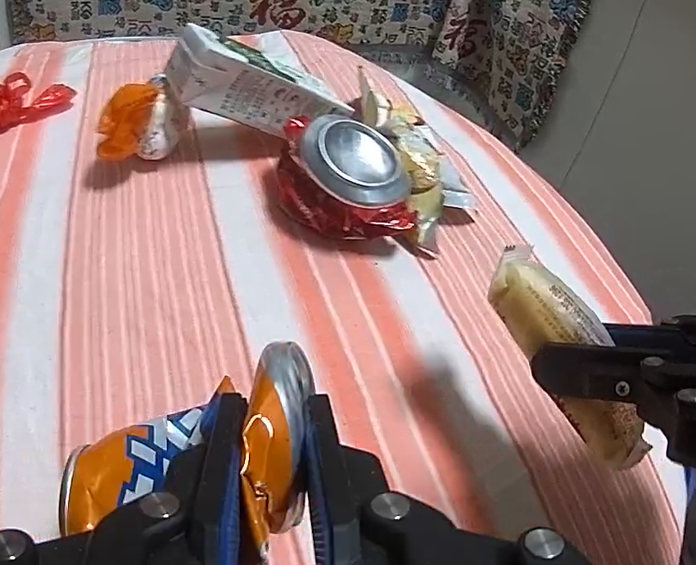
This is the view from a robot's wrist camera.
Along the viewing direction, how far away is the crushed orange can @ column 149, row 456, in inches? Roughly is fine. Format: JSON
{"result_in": 4}
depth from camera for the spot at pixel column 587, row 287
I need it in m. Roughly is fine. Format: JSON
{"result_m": 0.31}
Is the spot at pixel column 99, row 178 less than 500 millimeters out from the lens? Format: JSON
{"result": true}
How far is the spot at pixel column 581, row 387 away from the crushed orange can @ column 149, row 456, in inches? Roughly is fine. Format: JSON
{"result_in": 5}
